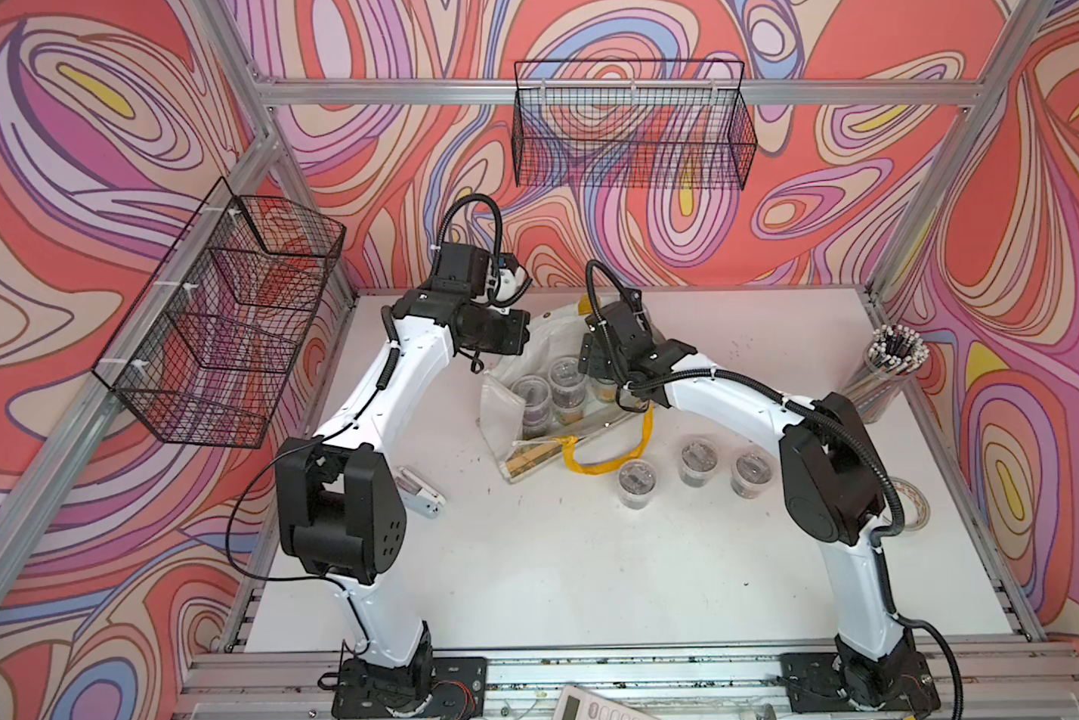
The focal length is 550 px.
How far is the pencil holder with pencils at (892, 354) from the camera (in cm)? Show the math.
Opposite edges: (869, 376), (914, 331)
True size: about 10.3 cm
Size in the image = sqrt((914 - 869)^2 + (376 - 331)^2) = 64 px
Distance from the camera = focal length * true size / size in the image = 550 * 10.3 / 64 = 88.5 cm
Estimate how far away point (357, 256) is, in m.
1.184
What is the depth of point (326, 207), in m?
1.080
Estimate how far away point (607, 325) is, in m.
0.743
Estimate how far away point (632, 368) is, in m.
0.712
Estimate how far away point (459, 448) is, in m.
0.974
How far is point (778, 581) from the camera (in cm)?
83.8
